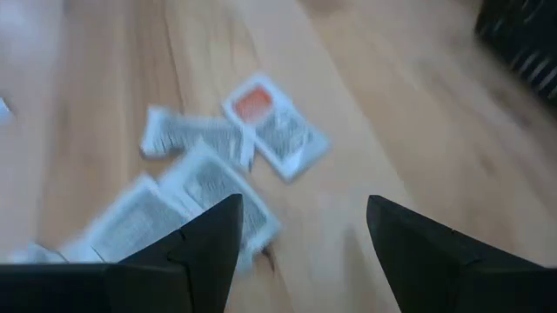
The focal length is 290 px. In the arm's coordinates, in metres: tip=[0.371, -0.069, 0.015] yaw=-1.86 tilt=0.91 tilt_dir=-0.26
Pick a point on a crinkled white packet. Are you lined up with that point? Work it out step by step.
Crinkled white packet: at (291, 143)
Going straight down, the gripper lands at: (304, 225)
Offset right in the picture ~ -0.006 m
Offset up in the picture ~ 0.044 m
Picture right, in the arm's axes = (cos(yaw), sin(yaw)) = (cos(-1.86), sin(-1.86)) = (-0.285, -0.958)
Picture up, in the arm's axes = (-sin(yaw), cos(yaw)) = (0.958, -0.285)
Move = offset right * picture right + offset up * picture up = -0.006 * (-0.285, -0.958) + 0.044 * (0.958, -0.285) = (0.044, -0.007) m
Goal = tip + move = (0.371, -0.069) + (0.044, -0.007) = (0.415, -0.076) m
Length of the move = sqrt(0.044**2 + (-0.007)**2) = 0.045 m
Lined up (within 0.02 m)? 0.045 >= 0.02, so no
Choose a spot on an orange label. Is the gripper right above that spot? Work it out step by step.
Orange label: at (254, 104)
Going straight down, the gripper lands at: (304, 225)
Offset right in the picture ~ -0.026 m
Offset up in the picture ~ 0.070 m
Picture right, in the arm's axes = (cos(yaw), sin(yaw)) = (cos(-1.86), sin(-1.86)) = (-0.285, -0.958)
Picture up, in the arm's axes = (-sin(yaw), cos(yaw)) = (0.958, -0.285)
Move = offset right * picture right + offset up * picture up = -0.026 * (-0.285, -0.958) + 0.070 * (0.958, -0.285) = (0.074, 0.005) m
Goal = tip + move = (0.371, -0.069) + (0.074, 0.005) = (0.445, -0.064) m
Length of the move = sqrt(0.074**2 + 0.005**2) = 0.074 m
Lined up (within 0.02 m)? 0.074 >= 0.02, so no
